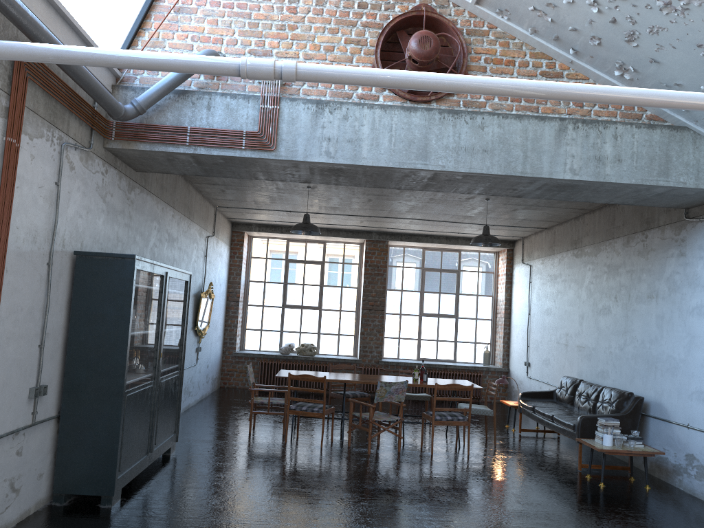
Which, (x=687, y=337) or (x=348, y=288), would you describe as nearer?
(x=687, y=337)

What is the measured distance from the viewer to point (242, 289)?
48.6ft

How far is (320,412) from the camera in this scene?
8575 mm

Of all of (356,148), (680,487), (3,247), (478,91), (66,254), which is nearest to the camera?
(478,91)

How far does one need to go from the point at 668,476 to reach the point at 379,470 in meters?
3.65

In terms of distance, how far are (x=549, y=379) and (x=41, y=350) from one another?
948 centimetres

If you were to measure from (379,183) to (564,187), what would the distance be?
81.9 inches

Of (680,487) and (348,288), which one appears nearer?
(680,487)

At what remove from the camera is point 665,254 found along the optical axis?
26.4 feet

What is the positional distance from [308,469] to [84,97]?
186 inches

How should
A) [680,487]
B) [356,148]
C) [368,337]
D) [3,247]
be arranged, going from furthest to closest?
[368,337] > [680,487] > [356,148] > [3,247]

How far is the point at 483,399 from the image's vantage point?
14524 mm

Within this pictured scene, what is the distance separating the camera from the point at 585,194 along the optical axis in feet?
23.3

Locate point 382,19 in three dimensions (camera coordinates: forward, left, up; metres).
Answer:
(6.62, -0.33, 2.65)

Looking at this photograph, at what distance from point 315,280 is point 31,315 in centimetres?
1052

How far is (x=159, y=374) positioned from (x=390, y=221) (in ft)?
23.5

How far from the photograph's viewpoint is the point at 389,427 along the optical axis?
8.41 m

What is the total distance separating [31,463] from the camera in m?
5.15

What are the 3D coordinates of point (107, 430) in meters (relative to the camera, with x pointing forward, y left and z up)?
(5.53, 2.22, -1.51)

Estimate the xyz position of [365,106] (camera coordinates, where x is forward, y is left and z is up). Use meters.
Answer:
(6.42, -0.14, 1.65)

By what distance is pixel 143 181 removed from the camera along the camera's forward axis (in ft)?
25.1

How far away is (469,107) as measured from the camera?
6573mm

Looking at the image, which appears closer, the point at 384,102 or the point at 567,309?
the point at 384,102
